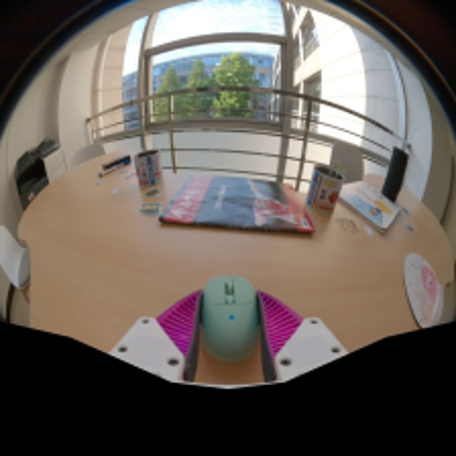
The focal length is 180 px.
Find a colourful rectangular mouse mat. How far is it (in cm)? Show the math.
Pixel: (241, 200)
Endpoints: (173, 198), (299, 207)
Size in the image = sqrt((299 - 173)**2 + (207 - 198)**2) = 126 px
True size ~ 26.6 cm
Depth = focal length * true size / size in the image = 180 * 26.6 / 126 = 38.0 cm
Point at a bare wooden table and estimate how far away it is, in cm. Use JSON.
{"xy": [123, 255], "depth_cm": 24.5}
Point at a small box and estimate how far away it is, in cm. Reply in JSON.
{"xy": [147, 176], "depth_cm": 41.6}
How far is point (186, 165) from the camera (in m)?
1.787
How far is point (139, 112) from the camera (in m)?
1.484
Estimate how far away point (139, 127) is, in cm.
160.1
